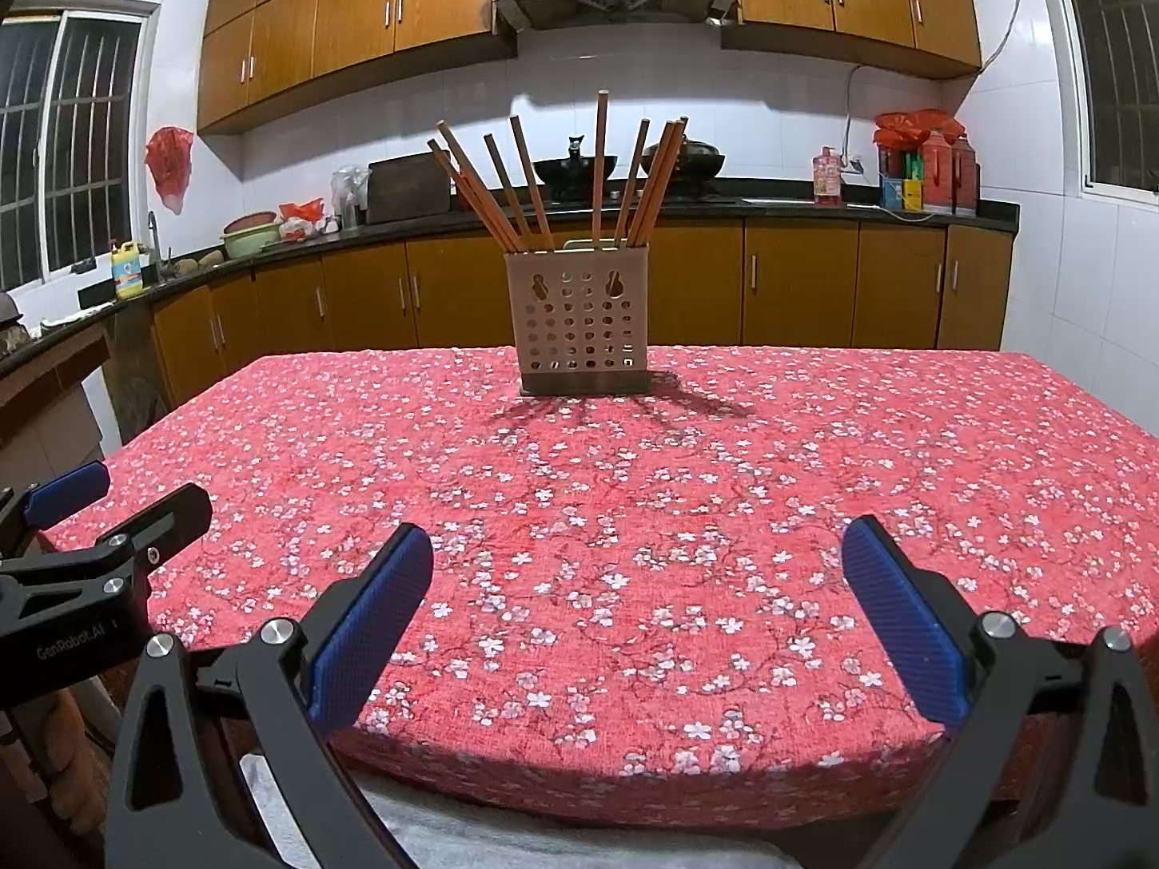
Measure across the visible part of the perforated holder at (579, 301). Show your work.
Physical size ≈ 12.7 cm
Edges: (513, 317), (646, 317)
Size in the image = 646 - 513 = 133 px
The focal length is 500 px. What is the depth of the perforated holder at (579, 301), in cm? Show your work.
Distance = focal length * physical size / size in the image = 500 * 12.7 / 133 = 47.7 cm
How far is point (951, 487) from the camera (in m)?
0.31
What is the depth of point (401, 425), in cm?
42.6
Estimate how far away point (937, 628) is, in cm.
6.6
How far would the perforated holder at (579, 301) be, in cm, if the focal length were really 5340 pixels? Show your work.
Distance = focal length * physical size / size in the image = 5340 * 12.7 / 133 = 509.9 cm
